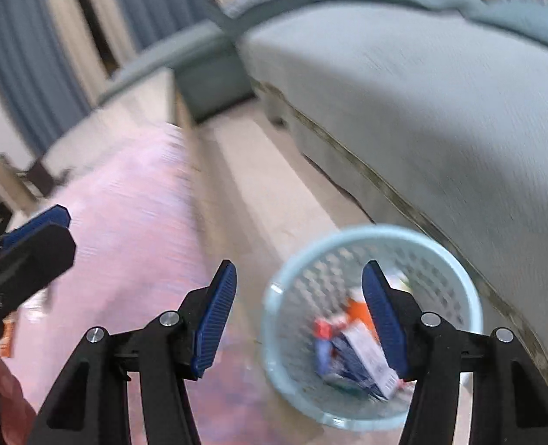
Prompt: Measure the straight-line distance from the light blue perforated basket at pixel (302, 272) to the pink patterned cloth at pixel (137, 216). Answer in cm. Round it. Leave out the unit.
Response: 24

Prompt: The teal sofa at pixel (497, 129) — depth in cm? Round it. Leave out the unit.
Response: 20

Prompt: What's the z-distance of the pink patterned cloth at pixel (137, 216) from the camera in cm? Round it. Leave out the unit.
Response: 29

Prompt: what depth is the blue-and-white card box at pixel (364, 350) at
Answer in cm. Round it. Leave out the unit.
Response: 36

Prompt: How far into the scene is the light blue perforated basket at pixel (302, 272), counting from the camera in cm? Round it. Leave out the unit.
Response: 38

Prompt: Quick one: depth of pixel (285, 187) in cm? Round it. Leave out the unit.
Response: 84

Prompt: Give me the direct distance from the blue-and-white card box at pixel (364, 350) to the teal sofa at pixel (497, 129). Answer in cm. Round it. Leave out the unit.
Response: 35

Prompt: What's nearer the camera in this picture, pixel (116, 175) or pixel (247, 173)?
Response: pixel (116, 175)

